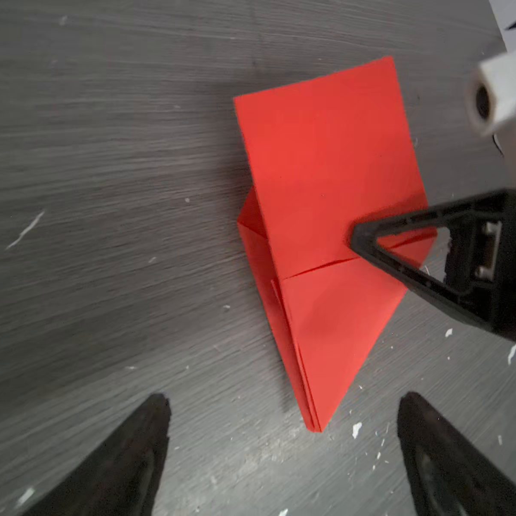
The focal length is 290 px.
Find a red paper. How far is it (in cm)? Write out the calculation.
Location: (327, 138)
Endpoints: (301, 83), (366, 355)
Apparent size = √((366 − 301)² + (355 − 83)²) = 280 px
True size ≈ 16.0 cm
Distance = focal length × true size ÷ apparent size = 290 × 16.0 ÷ 280 = 16.6 cm
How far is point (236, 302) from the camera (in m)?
0.192
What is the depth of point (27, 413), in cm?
13.6
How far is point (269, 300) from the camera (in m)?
0.194
